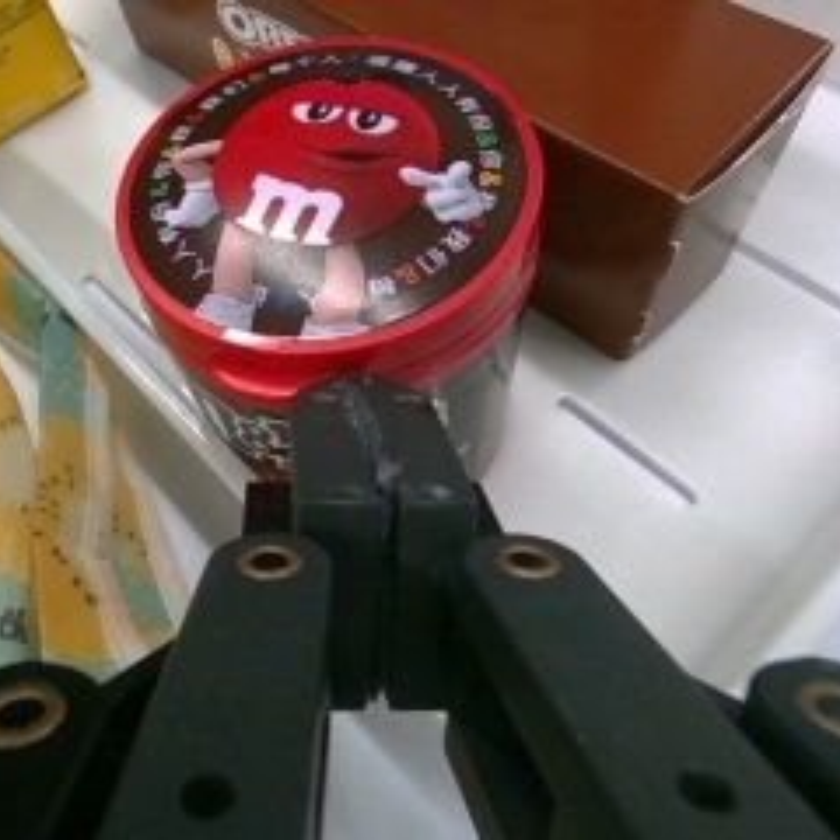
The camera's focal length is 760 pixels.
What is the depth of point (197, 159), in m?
0.100
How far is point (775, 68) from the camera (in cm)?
13.5
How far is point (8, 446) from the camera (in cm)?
13.5
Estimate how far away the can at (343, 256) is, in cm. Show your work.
Actual size ≈ 5.5 cm
Edges: (128, 260), (534, 253)
Size in pixels = √((534 - 128)² + (260 - 253)²) = 406 px
Depth = focal length × actual size / size in pixels = 760 × 5.5 / 406 = 10.3 cm
